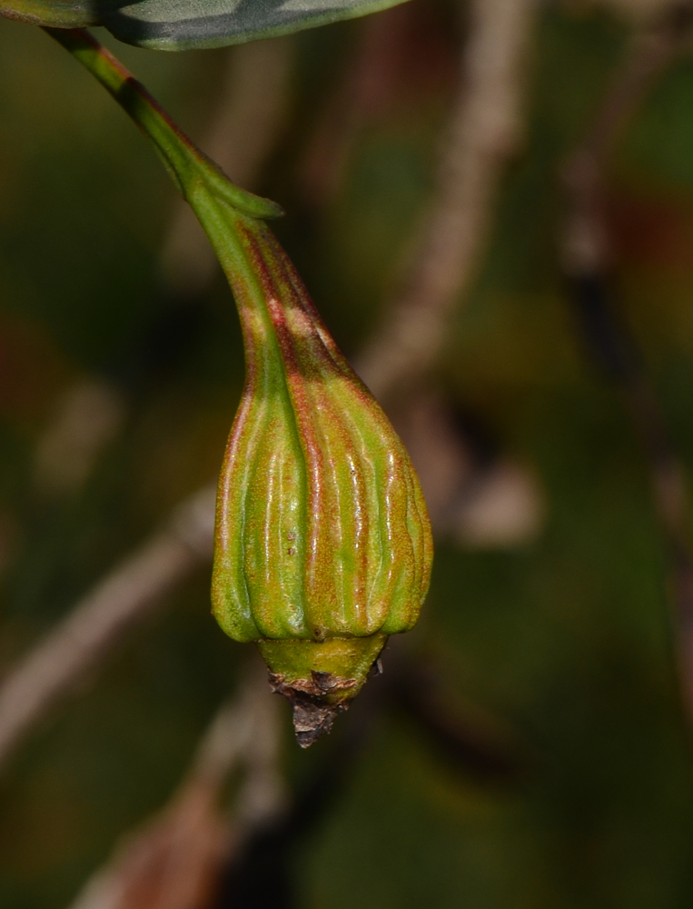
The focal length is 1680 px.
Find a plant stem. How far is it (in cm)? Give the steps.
Position in the image: (160, 127)
Endpoints: (44, 29), (276, 216)
Apparent size = √((276 − 44)² + (216 − 29)²) = 298 px
Actual size ≈ 1.4 cm
Distance = focal length × actual size / apparent size = 1680 × 1.4 / 298 = 7.9 cm
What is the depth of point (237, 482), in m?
0.080
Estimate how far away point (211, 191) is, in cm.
7.9
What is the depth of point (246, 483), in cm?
8.1
